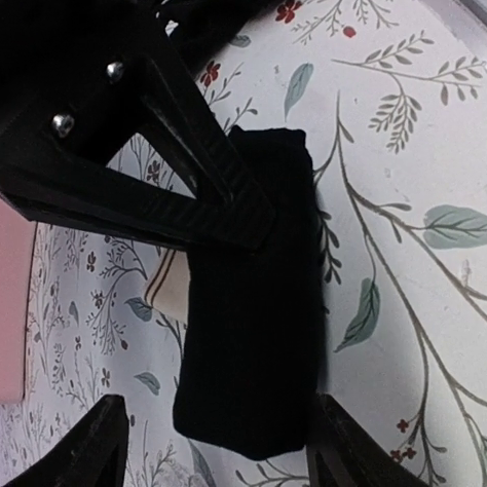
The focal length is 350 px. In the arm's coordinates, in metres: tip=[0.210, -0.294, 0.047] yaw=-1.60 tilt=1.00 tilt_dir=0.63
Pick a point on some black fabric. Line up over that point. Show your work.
Black fabric: at (254, 340)
Going straight down, the gripper lands at: (222, 411)
Offset right in the image ≈ 0.007 m
Offset up in the image ≈ 0.021 m
Image right, in the arm's axes = (cos(yaw), sin(yaw)) = (cos(-1.60), sin(-1.60)) = (-0.029, -1.000)
Image up, in the arm's axes = (-sin(yaw), cos(yaw)) = (1.000, -0.029)
Move = offset right · image right + offset up · image up = 0.007 · (-0.029, -1.000) + 0.021 · (1.000, -0.029) = (0.021, -0.008) m
Goal = tip + move = (0.210, -0.294) + (0.021, -0.008) = (0.231, -0.302) m
Length of the move = √(0.021² + (-0.008)²) = 0.022 m
Lined up before the move (within 0.02 m)? 0.022 ≥ 0.02, so no
